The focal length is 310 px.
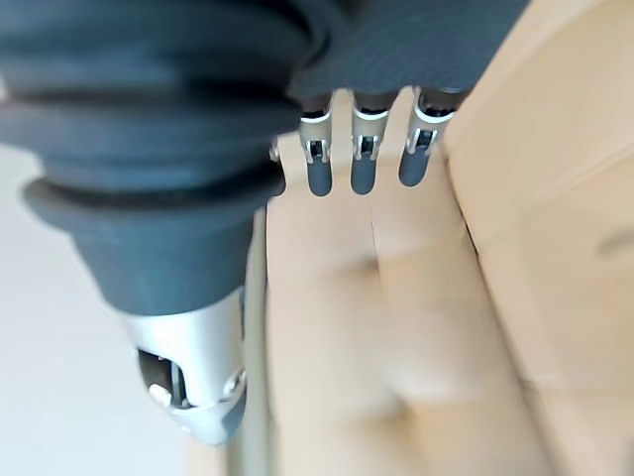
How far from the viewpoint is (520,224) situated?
1.484ft

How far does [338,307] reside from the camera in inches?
19.67

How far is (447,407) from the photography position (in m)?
0.413

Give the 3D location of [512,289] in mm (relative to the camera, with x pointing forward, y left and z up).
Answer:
(469, -312, -50)

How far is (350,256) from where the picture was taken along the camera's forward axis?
1.740 feet

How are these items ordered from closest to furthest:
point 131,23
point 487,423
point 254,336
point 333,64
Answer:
point 131,23 → point 333,64 → point 487,423 → point 254,336

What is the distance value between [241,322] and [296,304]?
1.459 feet

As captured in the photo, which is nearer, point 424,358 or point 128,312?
point 128,312

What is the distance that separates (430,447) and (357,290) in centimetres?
22.6

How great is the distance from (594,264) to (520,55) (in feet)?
0.990

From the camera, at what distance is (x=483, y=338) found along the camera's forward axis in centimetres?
44.0

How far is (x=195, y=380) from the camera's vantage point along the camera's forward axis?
8.1 centimetres

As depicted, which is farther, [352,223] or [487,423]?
[352,223]

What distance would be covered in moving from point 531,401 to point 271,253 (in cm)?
43.7

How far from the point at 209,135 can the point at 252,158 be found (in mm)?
10

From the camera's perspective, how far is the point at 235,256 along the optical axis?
6.5cm

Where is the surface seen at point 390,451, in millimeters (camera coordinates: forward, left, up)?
(404, -113, -251)

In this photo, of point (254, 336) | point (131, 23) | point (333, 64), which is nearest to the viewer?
point (131, 23)

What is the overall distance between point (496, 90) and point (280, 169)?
0.555m

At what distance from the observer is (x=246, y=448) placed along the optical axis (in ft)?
1.419

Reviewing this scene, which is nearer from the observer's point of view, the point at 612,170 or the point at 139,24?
the point at 139,24

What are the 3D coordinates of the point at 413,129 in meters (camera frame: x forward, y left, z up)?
(0.130, -0.046, 0.052)

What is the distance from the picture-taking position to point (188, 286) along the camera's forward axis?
0.060m
